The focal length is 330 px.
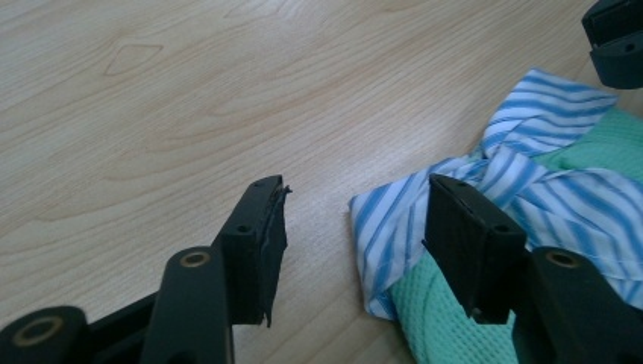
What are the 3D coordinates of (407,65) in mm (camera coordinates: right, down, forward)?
(46, -63, 179)

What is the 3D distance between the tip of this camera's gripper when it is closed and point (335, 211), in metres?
0.033

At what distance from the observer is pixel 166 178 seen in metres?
0.146

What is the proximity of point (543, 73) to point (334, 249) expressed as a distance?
0.451 ft

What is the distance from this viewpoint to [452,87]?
0.176m

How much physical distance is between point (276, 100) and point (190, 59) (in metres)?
0.051

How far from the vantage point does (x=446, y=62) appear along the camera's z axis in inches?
7.14

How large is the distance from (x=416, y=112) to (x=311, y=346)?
119mm

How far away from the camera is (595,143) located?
158mm

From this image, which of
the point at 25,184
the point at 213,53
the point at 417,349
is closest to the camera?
the point at 417,349

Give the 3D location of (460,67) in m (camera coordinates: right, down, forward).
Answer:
(0.077, -0.064, 0.181)

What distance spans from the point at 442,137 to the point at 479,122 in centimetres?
2.4

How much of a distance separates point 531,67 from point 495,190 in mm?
99

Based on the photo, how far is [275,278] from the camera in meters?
0.090

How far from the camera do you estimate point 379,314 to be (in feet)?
0.417

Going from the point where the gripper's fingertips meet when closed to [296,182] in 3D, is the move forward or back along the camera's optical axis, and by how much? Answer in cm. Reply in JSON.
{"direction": "forward", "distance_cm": 3.6}

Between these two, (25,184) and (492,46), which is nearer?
(25,184)

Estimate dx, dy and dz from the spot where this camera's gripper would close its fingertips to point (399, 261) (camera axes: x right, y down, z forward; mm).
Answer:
(20, 23, 11)

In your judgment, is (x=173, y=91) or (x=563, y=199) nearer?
(x=563, y=199)

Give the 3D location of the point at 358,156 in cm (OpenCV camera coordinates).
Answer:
(1.7, -1.2, 15.7)

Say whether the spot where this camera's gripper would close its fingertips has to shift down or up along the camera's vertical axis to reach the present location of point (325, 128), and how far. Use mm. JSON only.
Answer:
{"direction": "up", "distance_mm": 34}

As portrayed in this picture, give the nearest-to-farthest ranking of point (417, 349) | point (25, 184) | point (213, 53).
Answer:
1. point (417, 349)
2. point (25, 184)
3. point (213, 53)

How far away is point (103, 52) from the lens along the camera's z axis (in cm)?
16.7

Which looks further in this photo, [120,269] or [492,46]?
[492,46]

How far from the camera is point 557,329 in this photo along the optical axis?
5.4 cm

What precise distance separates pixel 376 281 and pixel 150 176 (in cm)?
10.7

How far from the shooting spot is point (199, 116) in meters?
0.158
